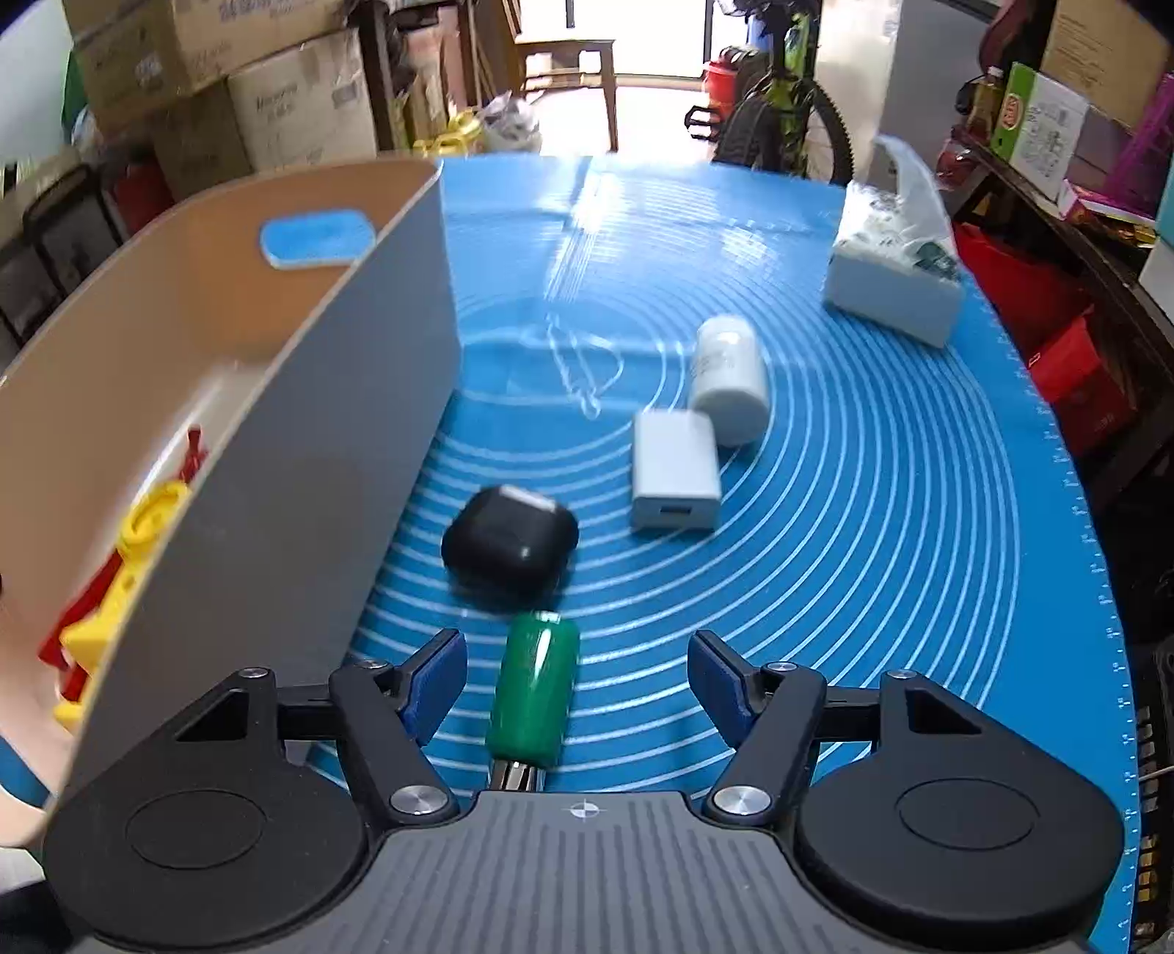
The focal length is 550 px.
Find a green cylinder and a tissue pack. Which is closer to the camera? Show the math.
Green cylinder: pixel (534, 690), depth ≈ 18.0 cm
Tissue pack: pixel (892, 283), depth ≈ 29.0 cm
Comparison: 18.0 < 29.0
Answer: green cylinder
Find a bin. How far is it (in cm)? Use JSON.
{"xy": [294, 456], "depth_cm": 14.0}
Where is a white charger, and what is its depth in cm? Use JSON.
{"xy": [676, 474], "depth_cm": 22.4}
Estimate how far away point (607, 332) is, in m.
0.312
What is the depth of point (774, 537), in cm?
23.3
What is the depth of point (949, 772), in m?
0.054
